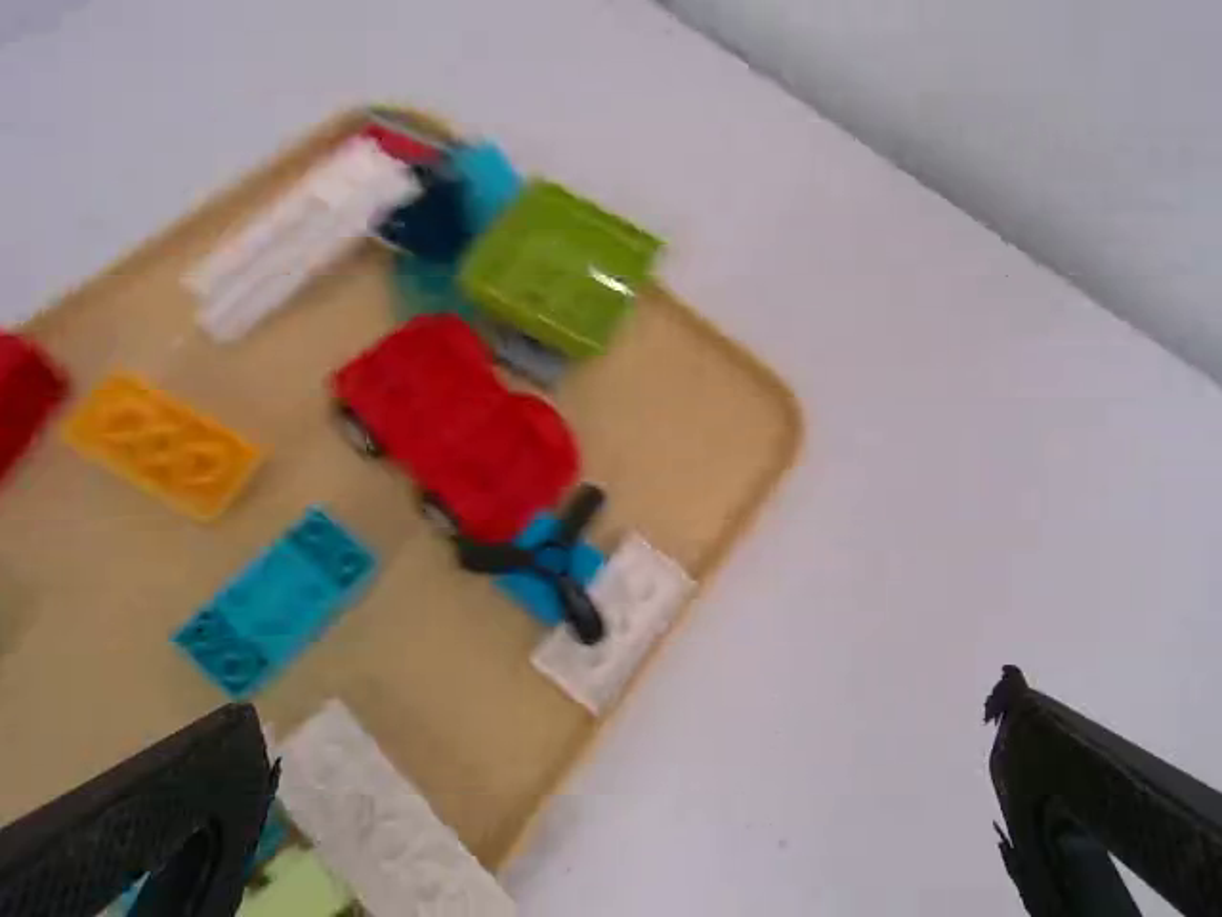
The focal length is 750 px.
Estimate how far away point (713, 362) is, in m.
0.349
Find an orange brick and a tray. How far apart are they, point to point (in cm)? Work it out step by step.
Orange brick: pixel (163, 446), depth ≈ 26.5 cm
Tray: pixel (669, 392), depth ≈ 33.8 cm
Offset in the image plane ≈ 18.7 cm
Depth offset = 33.8 − 26.5 = 7.3 cm
Straight-line distance = √(offset in the image plane² + depth offset²) = √(18.7² + 7.3²) = 20.1 cm
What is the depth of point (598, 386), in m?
0.332
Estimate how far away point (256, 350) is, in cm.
30.8
